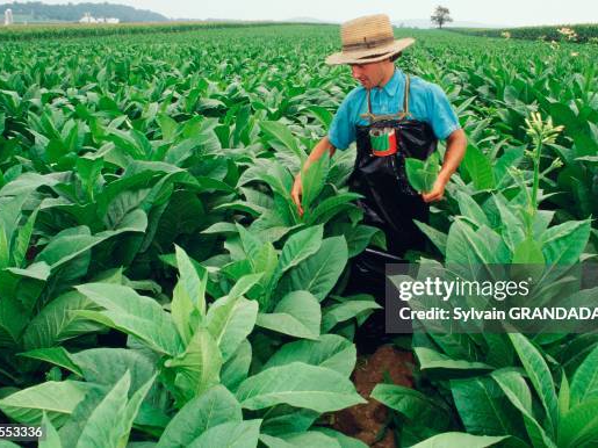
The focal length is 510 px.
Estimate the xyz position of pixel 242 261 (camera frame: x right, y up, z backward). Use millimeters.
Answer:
(-214, -142, -1944)

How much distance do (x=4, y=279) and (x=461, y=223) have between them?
67.4 inches

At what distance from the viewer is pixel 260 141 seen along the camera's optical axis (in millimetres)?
3954

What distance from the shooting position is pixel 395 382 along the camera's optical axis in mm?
3044

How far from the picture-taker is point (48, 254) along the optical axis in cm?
203

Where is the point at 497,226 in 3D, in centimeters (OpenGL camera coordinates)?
(96, -1, -242)

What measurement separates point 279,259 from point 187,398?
31.8 inches

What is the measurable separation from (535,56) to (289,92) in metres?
9.44

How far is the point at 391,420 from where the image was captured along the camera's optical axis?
103 inches

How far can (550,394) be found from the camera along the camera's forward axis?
1.46 meters

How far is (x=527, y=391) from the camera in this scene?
1468mm

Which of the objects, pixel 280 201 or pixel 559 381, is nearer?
pixel 559 381

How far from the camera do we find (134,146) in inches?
114

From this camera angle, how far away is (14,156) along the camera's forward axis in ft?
12.7

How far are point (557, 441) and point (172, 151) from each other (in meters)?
2.25

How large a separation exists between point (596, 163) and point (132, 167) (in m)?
2.87

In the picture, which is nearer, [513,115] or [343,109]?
[343,109]

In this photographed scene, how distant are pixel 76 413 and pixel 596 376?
1.47 metres

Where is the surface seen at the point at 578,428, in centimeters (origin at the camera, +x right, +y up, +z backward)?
(75, -55, -133)

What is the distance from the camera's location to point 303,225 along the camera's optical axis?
2.66m

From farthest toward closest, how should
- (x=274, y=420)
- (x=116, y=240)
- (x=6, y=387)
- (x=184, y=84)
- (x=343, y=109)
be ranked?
(x=184, y=84) → (x=343, y=109) → (x=116, y=240) → (x=6, y=387) → (x=274, y=420)

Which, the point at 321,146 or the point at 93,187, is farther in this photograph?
the point at 321,146

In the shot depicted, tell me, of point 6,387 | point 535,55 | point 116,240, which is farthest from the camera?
point 535,55
